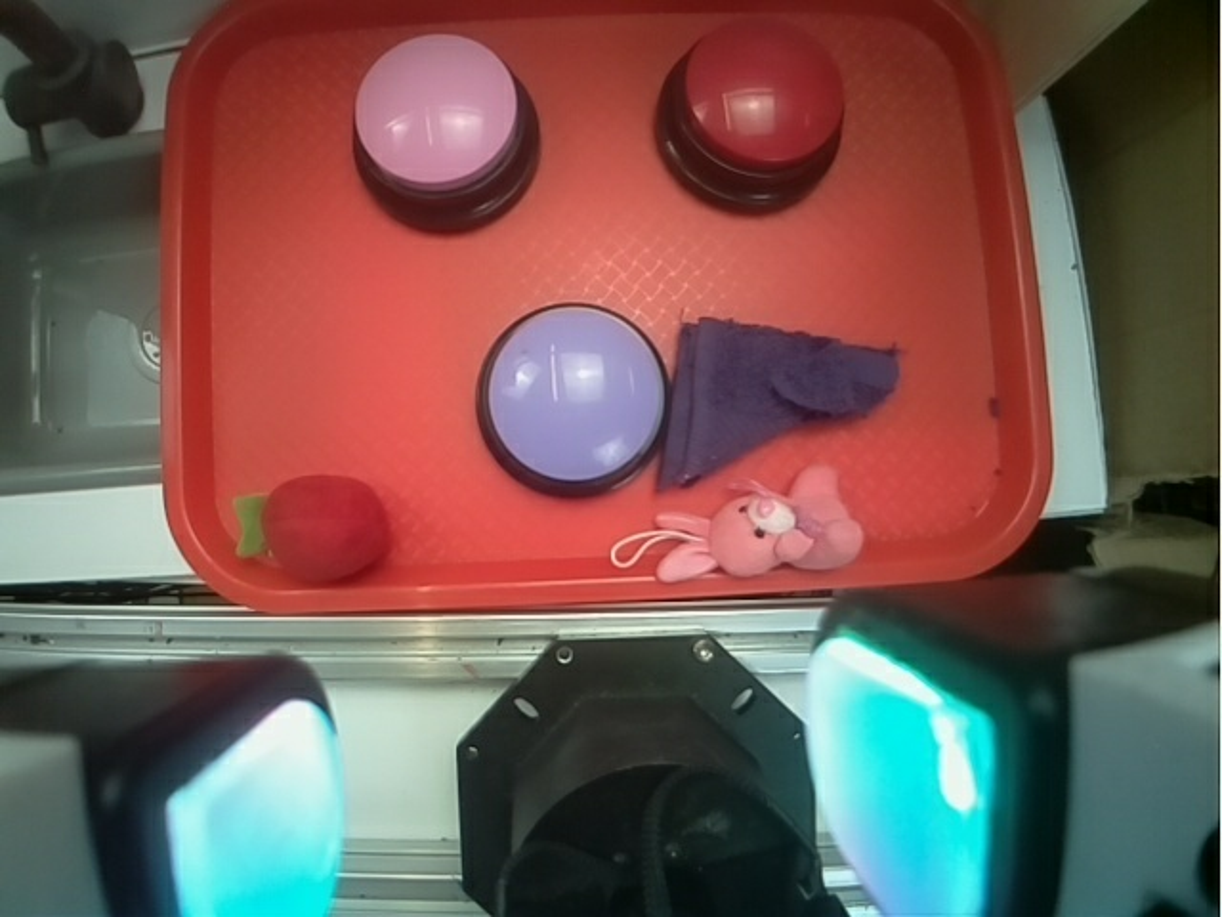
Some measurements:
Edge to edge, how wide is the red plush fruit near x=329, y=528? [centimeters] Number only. 4.2
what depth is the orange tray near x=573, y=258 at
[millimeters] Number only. 290
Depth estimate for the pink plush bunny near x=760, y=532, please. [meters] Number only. 0.257
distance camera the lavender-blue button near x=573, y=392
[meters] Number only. 0.255
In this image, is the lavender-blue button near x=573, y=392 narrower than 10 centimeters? yes
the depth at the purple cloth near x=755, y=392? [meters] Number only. 0.275
